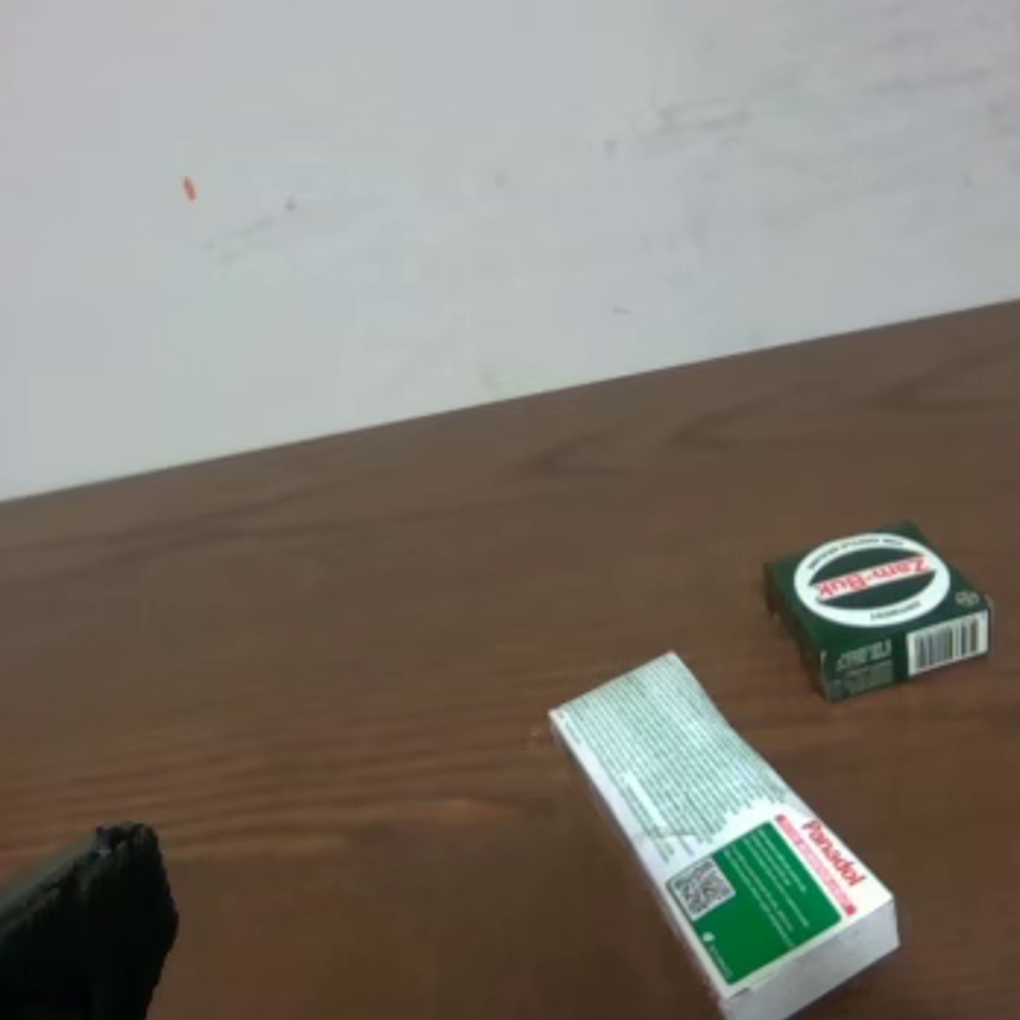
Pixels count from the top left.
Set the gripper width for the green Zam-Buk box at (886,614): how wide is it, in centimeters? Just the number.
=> 6.5
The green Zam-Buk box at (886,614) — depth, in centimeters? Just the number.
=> 33.5
